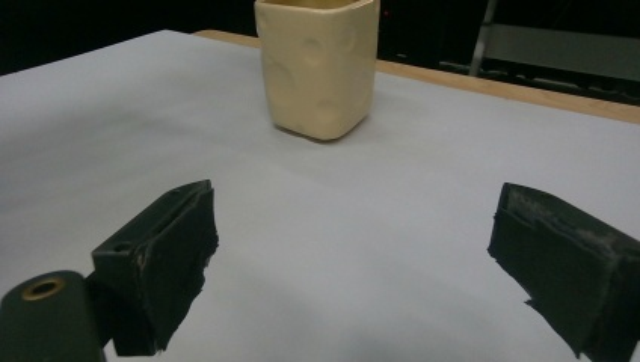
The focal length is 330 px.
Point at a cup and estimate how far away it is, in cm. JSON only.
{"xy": [319, 33], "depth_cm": 23.3}
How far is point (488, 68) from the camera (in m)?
1.63
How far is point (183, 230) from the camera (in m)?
0.07
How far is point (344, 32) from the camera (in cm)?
23.8
